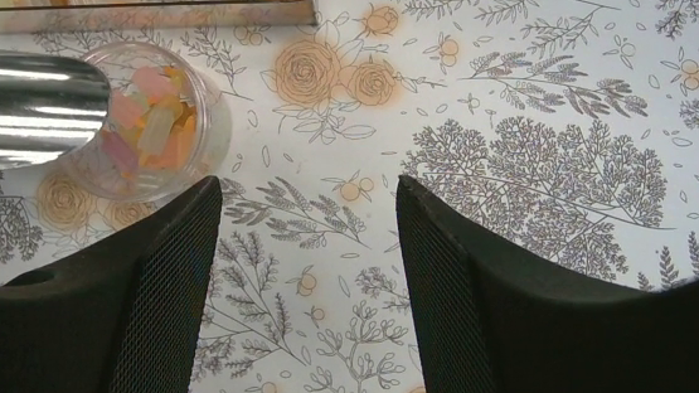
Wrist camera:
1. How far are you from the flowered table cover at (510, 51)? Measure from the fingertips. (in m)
It measures 0.203 meters.
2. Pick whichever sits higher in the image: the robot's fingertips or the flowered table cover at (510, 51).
In the image, the flowered table cover at (510, 51) appears higher than the robot's fingertips.
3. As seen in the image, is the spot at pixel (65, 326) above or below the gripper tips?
The spot at pixel (65, 326) appears below the gripper tips in the image.
